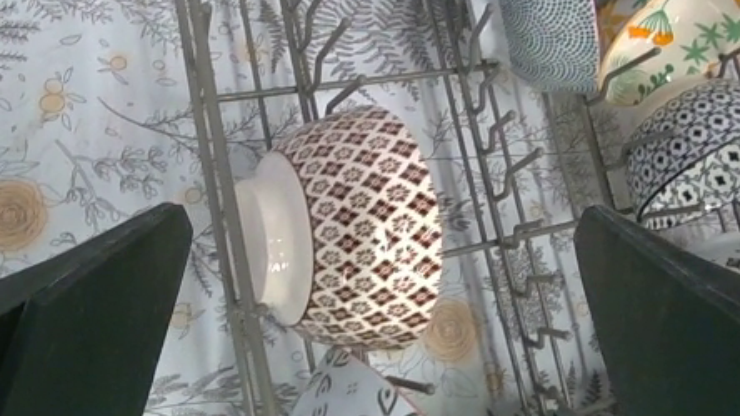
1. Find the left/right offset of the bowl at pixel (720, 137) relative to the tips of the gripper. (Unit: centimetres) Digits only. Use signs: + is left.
-17.5
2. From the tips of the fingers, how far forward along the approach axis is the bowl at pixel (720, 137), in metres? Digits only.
0.135
